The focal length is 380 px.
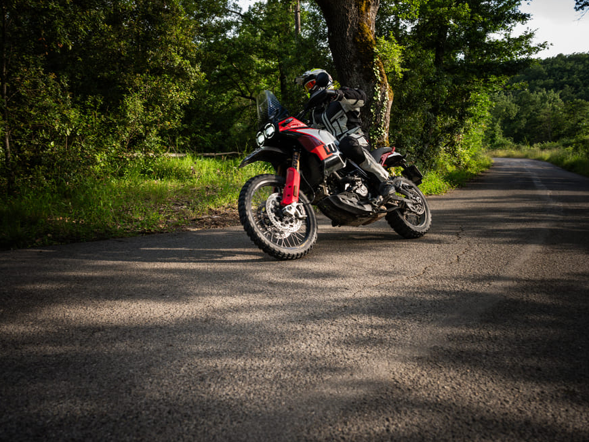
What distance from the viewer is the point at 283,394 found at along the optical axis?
174 cm

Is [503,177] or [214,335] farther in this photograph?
[503,177]

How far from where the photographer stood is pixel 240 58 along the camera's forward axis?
2291 cm

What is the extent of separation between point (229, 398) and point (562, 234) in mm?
5399

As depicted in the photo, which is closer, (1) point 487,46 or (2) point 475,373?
(2) point 475,373

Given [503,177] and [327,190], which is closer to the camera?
[327,190]

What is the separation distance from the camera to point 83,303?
9.49 feet

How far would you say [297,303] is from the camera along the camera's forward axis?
9.43ft

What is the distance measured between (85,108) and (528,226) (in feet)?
34.4

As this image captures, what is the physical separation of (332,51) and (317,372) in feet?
29.7

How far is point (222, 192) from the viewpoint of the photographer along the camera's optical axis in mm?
8254

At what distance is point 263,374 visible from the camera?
75.3 inches

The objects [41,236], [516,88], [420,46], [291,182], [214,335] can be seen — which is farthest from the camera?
[516,88]

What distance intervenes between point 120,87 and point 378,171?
34.9ft

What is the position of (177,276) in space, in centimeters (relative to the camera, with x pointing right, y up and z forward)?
(-108, -52, 354)

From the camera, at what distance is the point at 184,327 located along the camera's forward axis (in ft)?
8.07

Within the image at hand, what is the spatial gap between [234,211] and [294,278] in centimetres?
398

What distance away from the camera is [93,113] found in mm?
9377

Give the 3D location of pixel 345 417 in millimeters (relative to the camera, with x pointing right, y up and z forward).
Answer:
(213, -824, 1584)

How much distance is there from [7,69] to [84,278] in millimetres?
5491

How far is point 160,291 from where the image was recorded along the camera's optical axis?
10.3ft

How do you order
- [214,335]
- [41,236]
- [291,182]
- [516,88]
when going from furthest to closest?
[516,88] > [41,236] > [291,182] > [214,335]

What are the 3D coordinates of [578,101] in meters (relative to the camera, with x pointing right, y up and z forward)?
(54.65, 23.00, 72.28)
